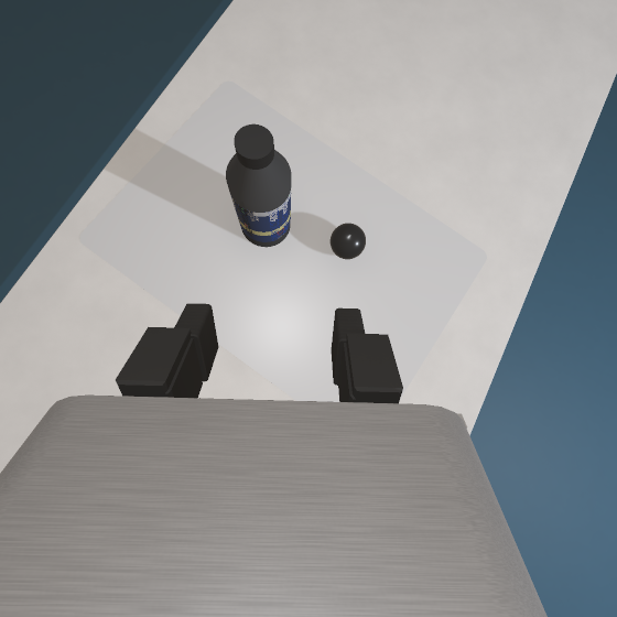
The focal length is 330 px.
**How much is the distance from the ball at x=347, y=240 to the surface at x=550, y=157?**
31.2 centimeters

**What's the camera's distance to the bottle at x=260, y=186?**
27.4 centimeters

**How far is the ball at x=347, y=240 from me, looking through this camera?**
35.0 centimeters

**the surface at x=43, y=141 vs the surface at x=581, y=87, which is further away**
The surface at x=43, y=141

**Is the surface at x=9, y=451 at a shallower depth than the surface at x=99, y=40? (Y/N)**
Y

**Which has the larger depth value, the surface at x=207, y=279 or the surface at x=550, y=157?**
The surface at x=550, y=157

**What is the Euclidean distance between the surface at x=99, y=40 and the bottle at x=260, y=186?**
179.6 centimeters

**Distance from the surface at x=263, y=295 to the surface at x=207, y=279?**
6.6 centimeters

